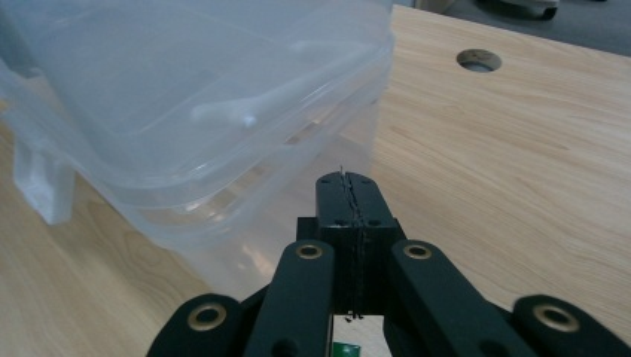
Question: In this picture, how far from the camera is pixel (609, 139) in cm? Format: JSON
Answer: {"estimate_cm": 28.6}

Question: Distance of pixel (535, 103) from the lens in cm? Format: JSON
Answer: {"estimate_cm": 32.3}

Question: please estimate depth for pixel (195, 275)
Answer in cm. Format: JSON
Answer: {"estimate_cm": 23.5}

